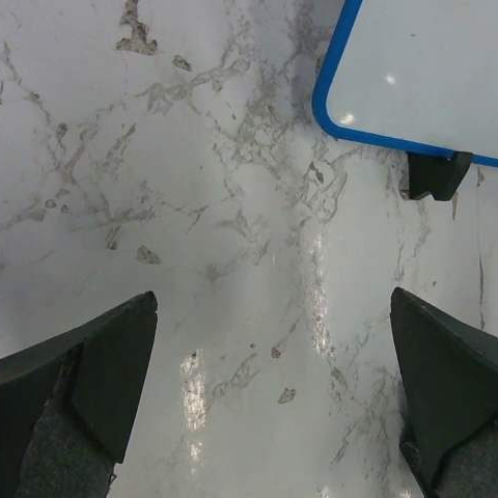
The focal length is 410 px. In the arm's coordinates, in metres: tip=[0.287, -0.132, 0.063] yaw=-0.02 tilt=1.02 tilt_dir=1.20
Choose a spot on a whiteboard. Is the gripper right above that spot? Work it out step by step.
Whiteboard: pixel (495, 80)
Going straight down, the gripper lands at: (217, 293)
Gap right in the image ≈ 0.140 m
Gap up in the image ≈ 0.116 m
Image right, in the arm's axes = (cos(yaw), sin(yaw)) = (cos(-0.02), sin(-0.02)) = (1.000, -0.020)
Image up, in the arm's axes = (-sin(yaw), cos(yaw)) = (0.020, 1.000)
Move = gap right × image right + gap up × image up = 0.140 × (1.000, -0.020) + 0.116 × (0.020, 1.000) = (0.142, 0.113) m
New position = tip + move = (0.287, -0.132) + (0.142, 0.113) = (0.429, -0.019) m
Distance to move = √(0.142² + 0.113²) = 0.181 m
Lined up (within 0.02 m)? 0.181 ≥ 0.02, so no
